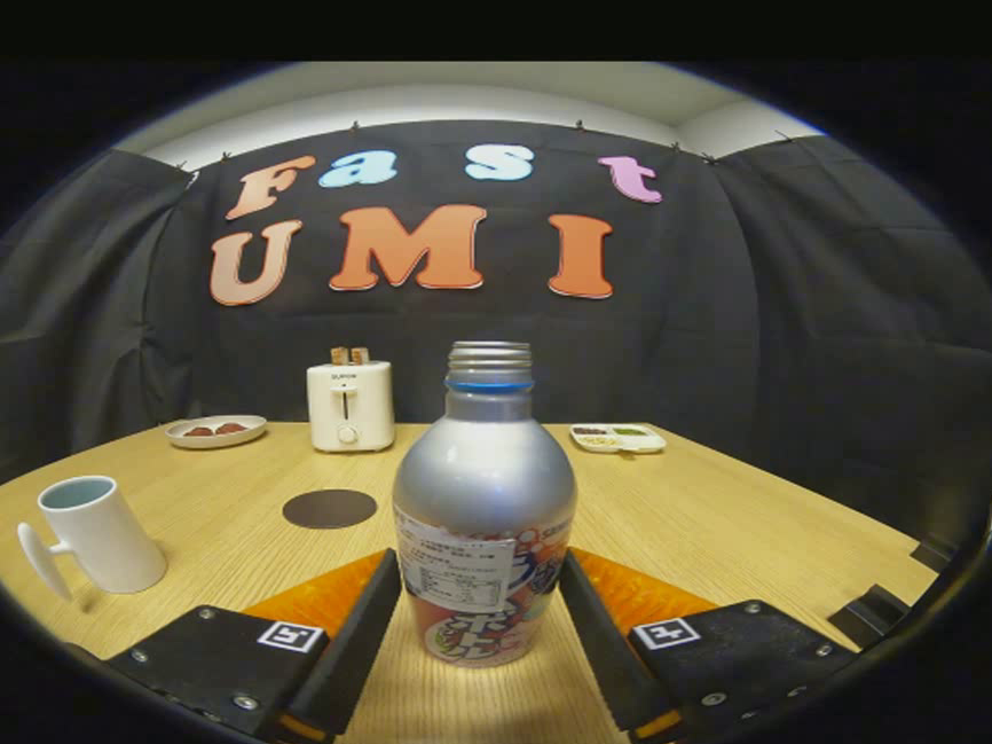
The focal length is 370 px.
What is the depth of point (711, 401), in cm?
79.2
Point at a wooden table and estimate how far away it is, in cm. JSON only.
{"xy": [756, 516], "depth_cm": 29.5}
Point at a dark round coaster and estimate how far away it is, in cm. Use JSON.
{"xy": [330, 508], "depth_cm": 34.8}
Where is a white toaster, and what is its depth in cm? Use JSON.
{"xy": [351, 405], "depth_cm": 55.8}
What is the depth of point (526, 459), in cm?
11.6
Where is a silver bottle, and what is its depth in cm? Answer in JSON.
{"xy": [482, 492], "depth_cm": 11.0}
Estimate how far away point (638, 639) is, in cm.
7.1
